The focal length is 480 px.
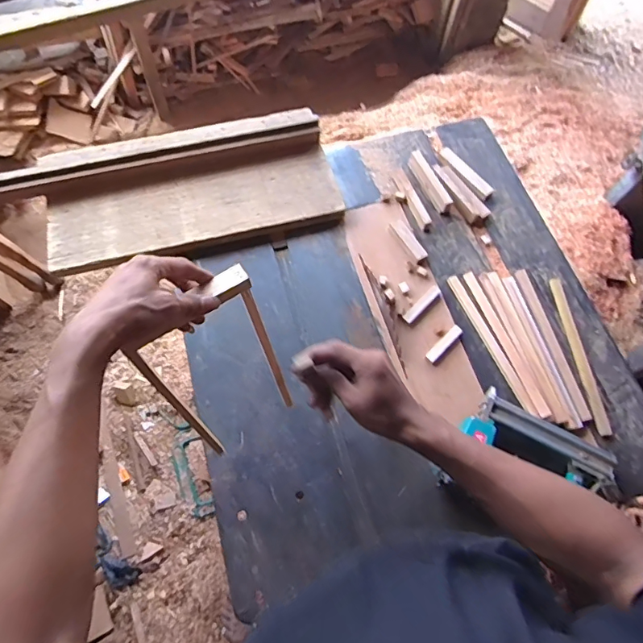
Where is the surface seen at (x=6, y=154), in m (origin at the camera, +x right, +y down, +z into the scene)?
(-1.217, -0.645, 1.836)

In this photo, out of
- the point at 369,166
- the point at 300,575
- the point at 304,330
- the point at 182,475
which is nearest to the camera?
the point at 300,575

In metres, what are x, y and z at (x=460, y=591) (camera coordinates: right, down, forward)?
(0.114, 0.221, 0.390)

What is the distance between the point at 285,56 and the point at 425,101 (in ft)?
2.11

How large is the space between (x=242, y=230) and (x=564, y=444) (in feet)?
2.10

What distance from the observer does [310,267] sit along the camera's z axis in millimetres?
876

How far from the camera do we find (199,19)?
1.80 m

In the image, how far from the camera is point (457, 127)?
3.404 feet

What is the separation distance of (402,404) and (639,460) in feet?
1.74

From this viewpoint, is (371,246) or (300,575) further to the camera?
(371,246)

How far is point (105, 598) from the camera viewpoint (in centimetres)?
122.9

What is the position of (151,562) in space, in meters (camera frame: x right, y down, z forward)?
(-0.455, 0.648, 1.277)

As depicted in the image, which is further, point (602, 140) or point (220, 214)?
point (602, 140)

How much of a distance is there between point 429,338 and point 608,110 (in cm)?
199.4

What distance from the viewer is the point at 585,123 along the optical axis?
6.723 feet

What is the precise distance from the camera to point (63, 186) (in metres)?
0.89

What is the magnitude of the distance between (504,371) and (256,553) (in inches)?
19.01

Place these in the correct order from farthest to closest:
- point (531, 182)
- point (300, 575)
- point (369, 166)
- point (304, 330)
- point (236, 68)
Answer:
point (236, 68)
point (531, 182)
point (369, 166)
point (304, 330)
point (300, 575)

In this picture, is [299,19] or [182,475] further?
[299,19]

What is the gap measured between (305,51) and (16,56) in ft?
3.73

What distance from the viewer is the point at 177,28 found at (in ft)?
5.82

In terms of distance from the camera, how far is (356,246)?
889 mm

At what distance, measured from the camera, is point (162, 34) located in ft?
5.80
